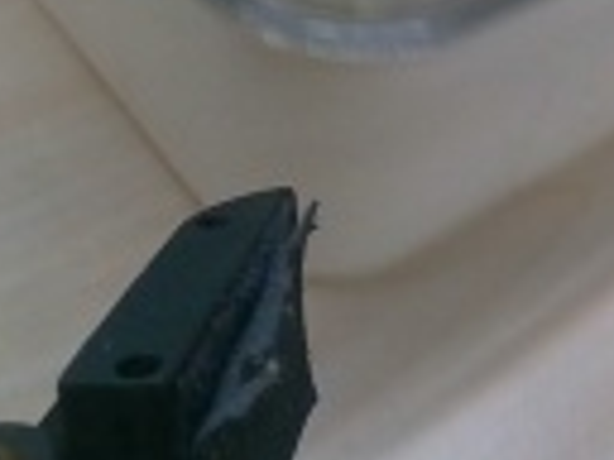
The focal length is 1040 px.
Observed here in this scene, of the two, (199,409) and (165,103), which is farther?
(165,103)

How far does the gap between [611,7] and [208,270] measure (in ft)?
0.410

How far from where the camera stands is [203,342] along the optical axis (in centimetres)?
7.7

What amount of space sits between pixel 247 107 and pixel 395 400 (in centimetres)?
6.6

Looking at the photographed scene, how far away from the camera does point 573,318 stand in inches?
8.46

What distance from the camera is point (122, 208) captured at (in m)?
0.224

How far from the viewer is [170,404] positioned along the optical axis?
72 millimetres

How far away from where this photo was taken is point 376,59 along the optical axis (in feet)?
0.472

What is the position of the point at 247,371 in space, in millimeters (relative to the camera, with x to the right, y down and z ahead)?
(-4, 11, 84)

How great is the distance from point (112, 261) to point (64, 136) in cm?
3.4

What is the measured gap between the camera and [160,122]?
21.7 centimetres

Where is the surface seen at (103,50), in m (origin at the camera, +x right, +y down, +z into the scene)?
(-0.041, -0.038, 0.225)

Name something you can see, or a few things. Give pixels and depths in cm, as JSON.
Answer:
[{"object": "box", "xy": [472, 79], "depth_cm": 17.3}]

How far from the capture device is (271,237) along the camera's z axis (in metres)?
0.093

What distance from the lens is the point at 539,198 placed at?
0.232 m

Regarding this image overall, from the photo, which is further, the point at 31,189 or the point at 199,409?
the point at 31,189

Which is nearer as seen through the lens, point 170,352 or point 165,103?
point 170,352

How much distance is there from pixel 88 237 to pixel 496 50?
9.5cm
